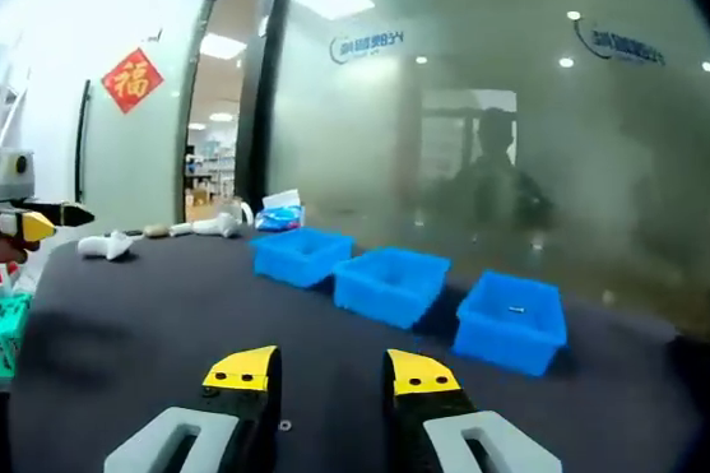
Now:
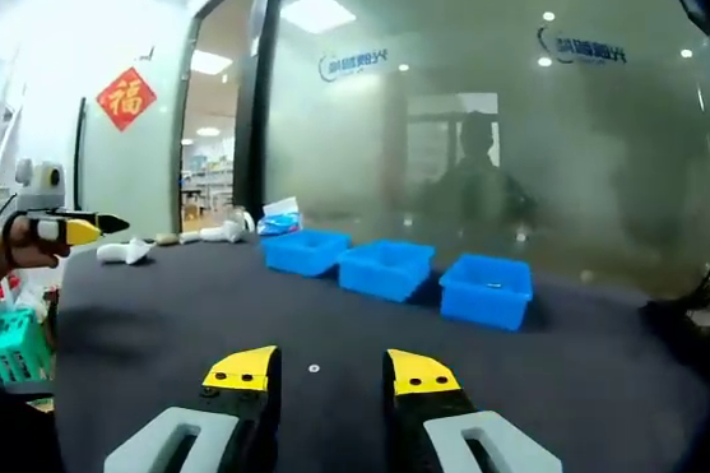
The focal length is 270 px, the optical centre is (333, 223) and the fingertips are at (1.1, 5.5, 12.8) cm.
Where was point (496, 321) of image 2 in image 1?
[518, 365]
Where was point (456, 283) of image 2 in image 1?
[475, 315]
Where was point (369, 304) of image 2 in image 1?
[368, 323]
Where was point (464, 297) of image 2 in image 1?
[482, 331]
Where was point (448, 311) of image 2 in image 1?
[461, 348]
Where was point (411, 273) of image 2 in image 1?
[421, 294]
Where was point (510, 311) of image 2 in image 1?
[536, 354]
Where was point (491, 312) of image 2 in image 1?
[511, 351]
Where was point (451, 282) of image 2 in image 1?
[469, 313]
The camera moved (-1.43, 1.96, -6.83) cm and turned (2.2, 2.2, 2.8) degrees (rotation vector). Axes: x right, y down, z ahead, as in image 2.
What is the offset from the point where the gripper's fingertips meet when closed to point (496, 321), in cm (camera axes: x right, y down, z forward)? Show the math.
Same point in image 1: (518, 365)
Lens distortion: too large to triangulate
Depth ≈ 27.2 cm
Right of the camera ≈ 20.0 cm
Down from the camera ≈ 12.1 cm
Offset = (right, down, depth) - fingertips = (20.0, 12.1, 27.2) - (1.1, 5.5, 12.8) = (18.9, 6.6, 14.4) cm
Between the fingers? no
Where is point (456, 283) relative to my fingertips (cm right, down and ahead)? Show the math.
Same point in image 1: (475, 315)
Lens distortion: too large to triangulate
Depth ≈ 30.1 cm
Right of the camera ≈ 15.1 cm
Down from the camera ≈ 7.4 cm
Offset = (right, down, depth) - fingertips = (15.1, 7.4, 30.1) - (1.1, 5.5, 12.8) = (14.0, 1.9, 17.3) cm
Between the fingers? no
